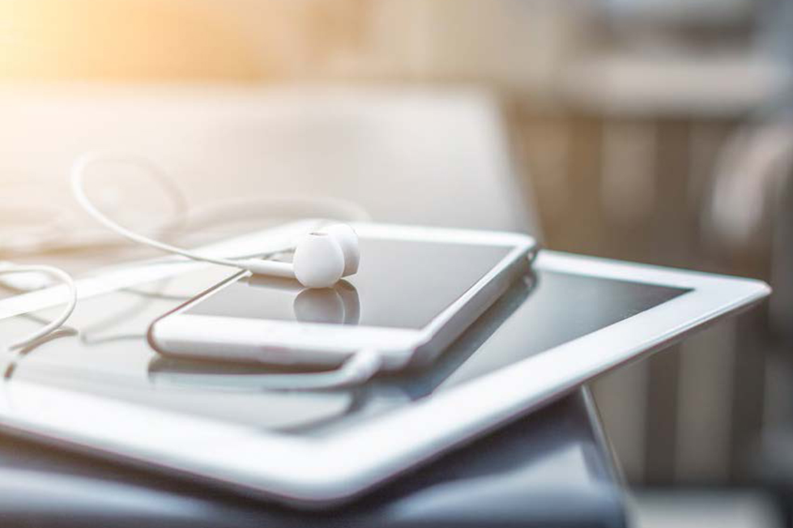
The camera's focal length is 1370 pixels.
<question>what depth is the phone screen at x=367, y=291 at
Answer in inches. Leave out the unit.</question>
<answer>16.4</answer>
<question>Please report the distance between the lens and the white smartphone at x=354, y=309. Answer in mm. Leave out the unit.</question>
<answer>395</answer>
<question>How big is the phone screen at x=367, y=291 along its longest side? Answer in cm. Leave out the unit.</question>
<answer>9.9</answer>
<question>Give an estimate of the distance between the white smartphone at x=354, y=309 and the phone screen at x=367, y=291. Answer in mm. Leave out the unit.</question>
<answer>21</answer>
